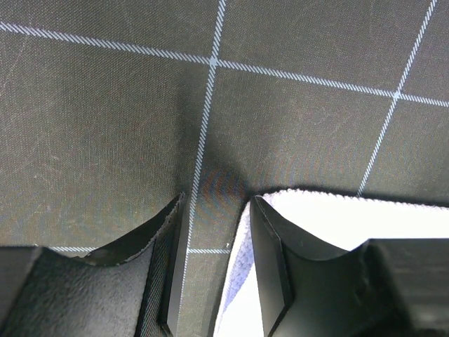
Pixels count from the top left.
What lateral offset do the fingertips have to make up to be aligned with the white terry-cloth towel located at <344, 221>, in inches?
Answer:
right 3.1
